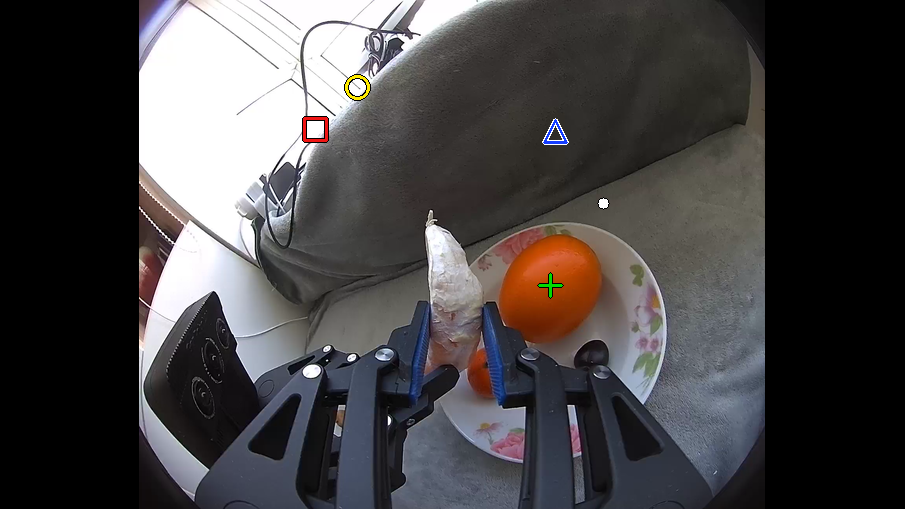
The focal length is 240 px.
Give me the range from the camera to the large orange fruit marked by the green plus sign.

Approx. 12.9 centimetres

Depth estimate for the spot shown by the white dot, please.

Approx. 19.2 centimetres

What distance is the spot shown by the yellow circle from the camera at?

Approx. 78.3 centimetres

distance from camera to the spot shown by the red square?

Approx. 71.7 centimetres

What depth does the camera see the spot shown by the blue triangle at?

Approx. 16.3 centimetres

